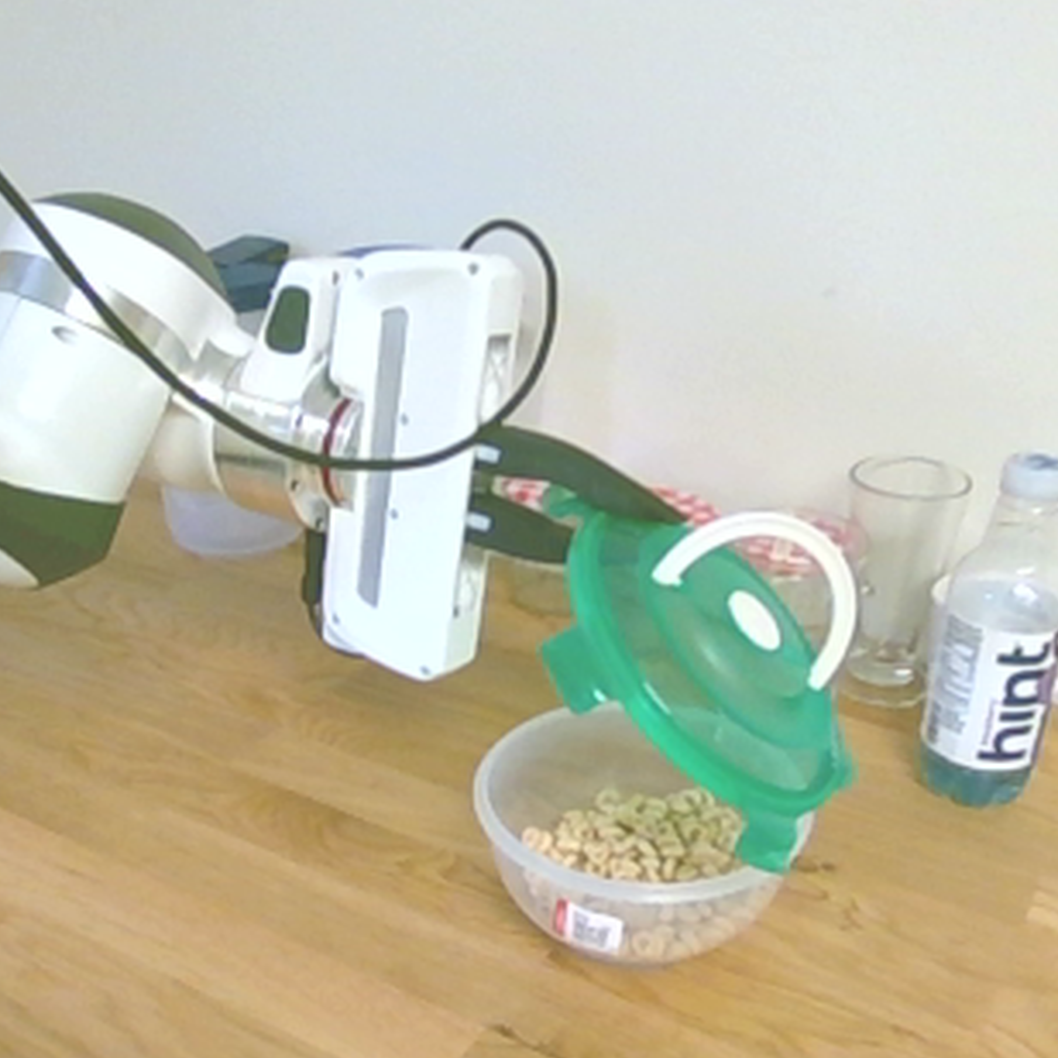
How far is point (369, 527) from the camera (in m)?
0.653
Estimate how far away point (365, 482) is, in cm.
64.7
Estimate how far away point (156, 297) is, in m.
0.599
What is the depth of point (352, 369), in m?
0.626
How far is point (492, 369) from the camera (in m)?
0.626
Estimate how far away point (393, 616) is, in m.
0.657
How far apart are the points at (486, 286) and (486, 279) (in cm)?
0.3
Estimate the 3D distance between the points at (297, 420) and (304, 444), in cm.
1.4
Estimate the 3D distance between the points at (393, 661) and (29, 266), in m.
0.241
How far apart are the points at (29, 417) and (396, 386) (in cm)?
16.1
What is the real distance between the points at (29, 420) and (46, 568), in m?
0.065
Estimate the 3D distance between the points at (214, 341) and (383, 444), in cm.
9.8
